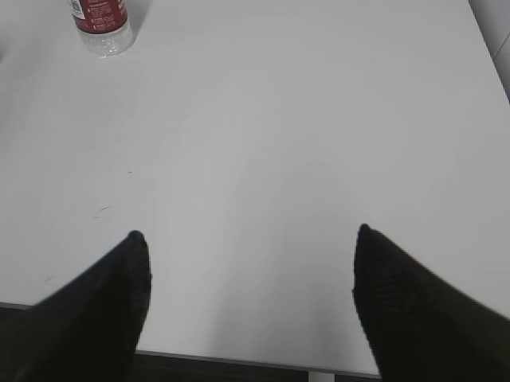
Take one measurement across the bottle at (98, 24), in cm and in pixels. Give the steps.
Real size ≈ 6.2 cm
Edges: (78, 31), (127, 16)
Apparent size = √((127 − 78)² + (31 − 16)²) = 51 px
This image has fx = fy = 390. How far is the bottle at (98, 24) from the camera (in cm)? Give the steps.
Depth = focal length × real size ÷ apparent size = 390 × 6.2 ÷ 51 = 47.4 cm
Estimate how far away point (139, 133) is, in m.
0.438
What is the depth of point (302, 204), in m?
0.394
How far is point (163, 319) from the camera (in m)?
0.326
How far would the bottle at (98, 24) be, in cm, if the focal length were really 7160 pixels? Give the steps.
Depth = focal length × real size ÷ apparent size = 7160 × 6.2 ÷ 51 = 870.4 cm
